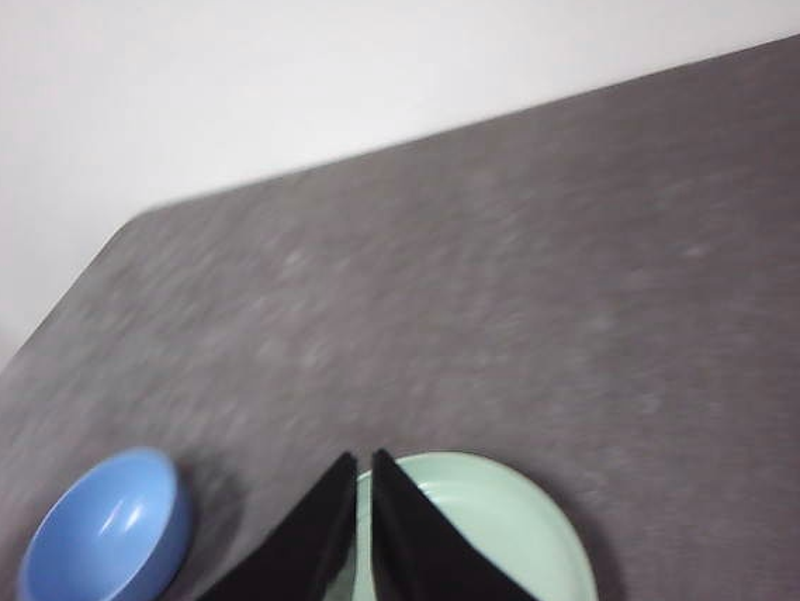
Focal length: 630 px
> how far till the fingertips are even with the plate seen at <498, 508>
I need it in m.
0.208
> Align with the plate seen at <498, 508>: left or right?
right
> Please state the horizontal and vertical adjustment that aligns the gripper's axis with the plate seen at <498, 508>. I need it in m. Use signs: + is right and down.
(0.081, 0.170)
